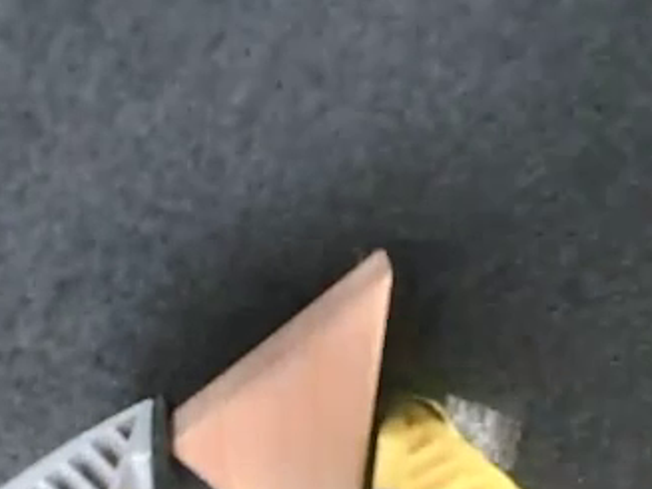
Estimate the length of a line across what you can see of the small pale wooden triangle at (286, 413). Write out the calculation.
Actual size ~ 2.2 cm
Edges: (190, 399), (371, 426)
Apparent size = sqrt((371 - 190)**2 + (426 - 399)**2) = 183 px
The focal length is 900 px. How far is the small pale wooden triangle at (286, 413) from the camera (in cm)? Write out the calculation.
Depth = focal length * actual size / apparent size = 900 * 2.2 / 183 = 10.8 cm
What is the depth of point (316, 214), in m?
0.097
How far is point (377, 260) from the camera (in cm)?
9.9
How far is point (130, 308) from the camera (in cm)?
10.2
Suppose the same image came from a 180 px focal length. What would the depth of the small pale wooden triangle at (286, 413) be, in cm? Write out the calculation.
Depth = focal length * actual size / apparent size = 180 * 2.2 / 183 = 2.2 cm
